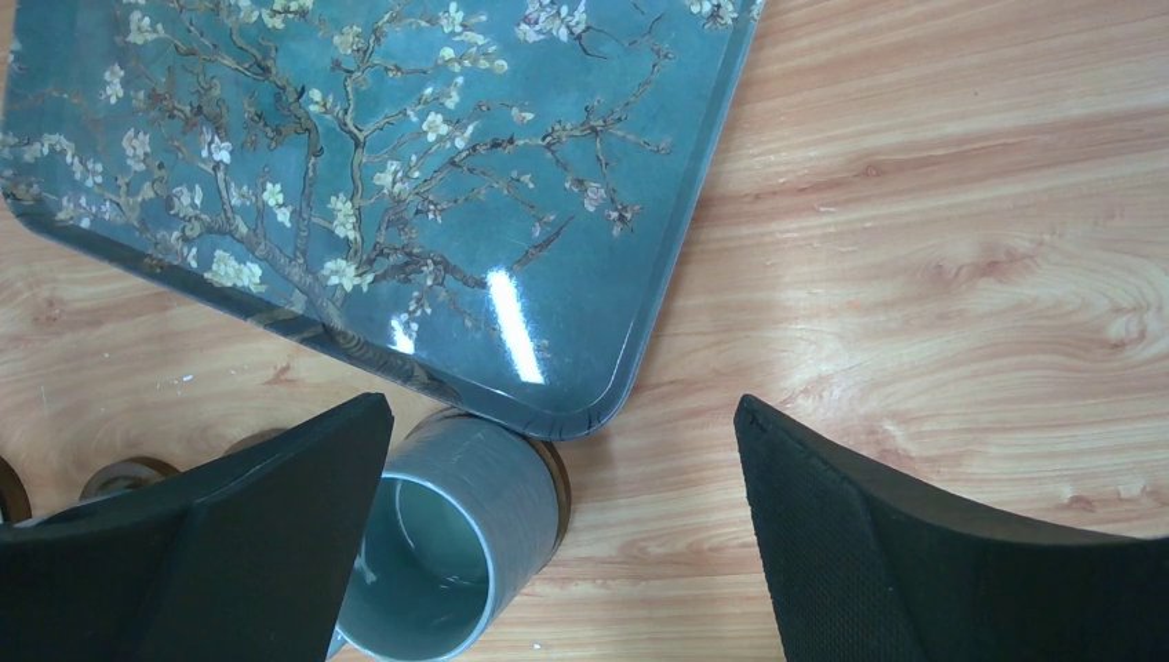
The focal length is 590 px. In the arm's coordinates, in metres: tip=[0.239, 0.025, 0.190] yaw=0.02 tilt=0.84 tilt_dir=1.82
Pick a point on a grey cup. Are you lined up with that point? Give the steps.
Grey cup: at (492, 488)
Spot straight below the gripper: (643, 348)
Error right in the picture ≈ -0.061 m
Error up in the picture ≈ -0.061 m
Picture right, in the arm's axes = (cos(yaw), sin(yaw)) = (cos(0.02), sin(0.02)) = (1.000, 0.020)
Picture up, in the arm's axes = (-sin(yaw), cos(yaw)) = (-0.020, 1.000)
Move = error right × picture right + error up × picture up = -0.061 × (1.000, 0.020) + (-0.061) × (-0.020, 1.000) = (-0.060, -0.062) m
New position = tip + move = (0.239, 0.025) + (-0.060, -0.062) = (0.179, -0.037) m
Length of the move = √((-0.060)² + (-0.062)²) = 0.086 m
Lined up (within 0.02 m)? 0.086 ≥ 0.02, so no
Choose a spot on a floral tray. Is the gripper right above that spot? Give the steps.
Floral tray: at (400, 173)
Spot straight below the gripper: (643, 348)
Error right in the picture ≈ -0.139 m
Error up in the picture ≈ 0.097 m
Picture right, in the arm's axes = (cos(yaw), sin(yaw)) = (cos(0.02), sin(0.02)) = (1.000, 0.020)
Picture up, in the arm's axes = (-sin(yaw), cos(yaw)) = (-0.020, 1.000)
Move = error right × picture right + error up × picture up = -0.139 × (1.000, 0.020) + 0.097 × (-0.020, 1.000) = (-0.141, 0.094) m
New position = tip + move = (0.239, 0.025) + (-0.141, 0.094) = (0.098, 0.119) m
Length of the move = √((-0.141)² + 0.094²) = 0.169 m
Lined up (within 0.02 m)? 0.169 ≥ 0.02, so no
